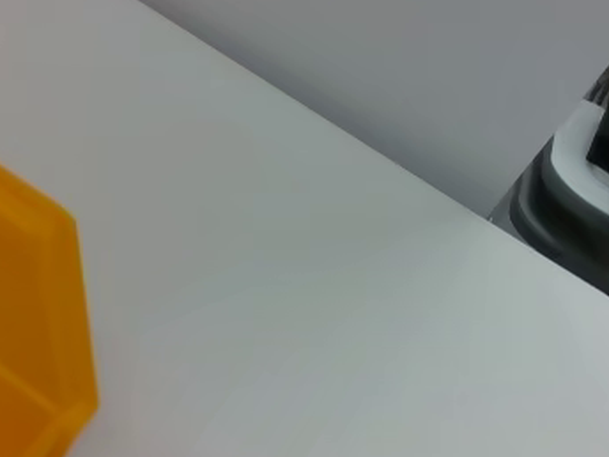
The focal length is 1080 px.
Give an estimate of the distance between the surface at (172, 6) and the surface at (87, 264).
Answer:
26.0 centimeters
Let me know the depth of the surface at (234, 169).
Answer:
59.5 centimeters
Depth check: which is nearer the camera, the surface at (23, 248) or the surface at (9, 0)?
Answer:
The surface at (23, 248)
How far does the surface at (400, 328) lie from the point of view of this shot?
Answer:
56.2 centimeters
Looking at this photo, what's the depth of the surface at (519, 158)?
Answer:
68.7 centimeters
50 centimeters: is the surface at (172, 6) farther than that from the camera? Write 1 for yes and 0 for no.
Answer:
1
